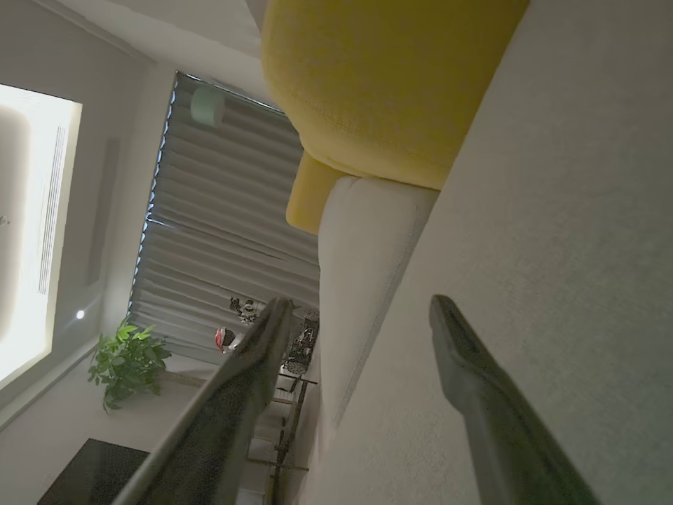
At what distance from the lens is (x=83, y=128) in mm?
2934

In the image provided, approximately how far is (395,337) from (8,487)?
3.263 meters

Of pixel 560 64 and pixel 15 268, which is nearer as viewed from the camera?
pixel 560 64

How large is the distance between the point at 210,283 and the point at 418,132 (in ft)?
12.649

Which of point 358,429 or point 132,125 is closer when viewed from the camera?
point 358,429

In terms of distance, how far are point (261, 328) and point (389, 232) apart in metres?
0.619

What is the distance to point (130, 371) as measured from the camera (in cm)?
318.7

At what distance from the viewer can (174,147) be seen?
3688 millimetres

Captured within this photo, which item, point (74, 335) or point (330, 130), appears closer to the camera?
point (330, 130)

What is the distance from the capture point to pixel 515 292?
21.7 cm

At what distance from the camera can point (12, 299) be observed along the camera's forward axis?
8.767 ft

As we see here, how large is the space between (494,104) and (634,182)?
24.8cm

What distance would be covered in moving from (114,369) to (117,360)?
99 mm

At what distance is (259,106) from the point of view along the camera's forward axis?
3.610 metres

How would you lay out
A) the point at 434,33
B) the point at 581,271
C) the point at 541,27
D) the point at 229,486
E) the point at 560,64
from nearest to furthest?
1. the point at 229,486
2. the point at 581,271
3. the point at 560,64
4. the point at 541,27
5. the point at 434,33

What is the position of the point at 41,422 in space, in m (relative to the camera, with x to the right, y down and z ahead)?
(-2.398, 1.379, 2.737)

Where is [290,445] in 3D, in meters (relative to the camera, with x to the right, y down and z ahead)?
(-0.365, 1.520, 2.628)

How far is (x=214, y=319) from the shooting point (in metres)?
4.112

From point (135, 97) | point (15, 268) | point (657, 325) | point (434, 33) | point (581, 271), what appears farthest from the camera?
point (135, 97)

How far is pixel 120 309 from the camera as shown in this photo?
13.236 ft

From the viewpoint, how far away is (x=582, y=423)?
0.474 ft

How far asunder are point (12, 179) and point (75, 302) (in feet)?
5.214

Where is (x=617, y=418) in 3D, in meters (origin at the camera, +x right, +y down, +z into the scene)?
(0.118, 0.070, 0.131)
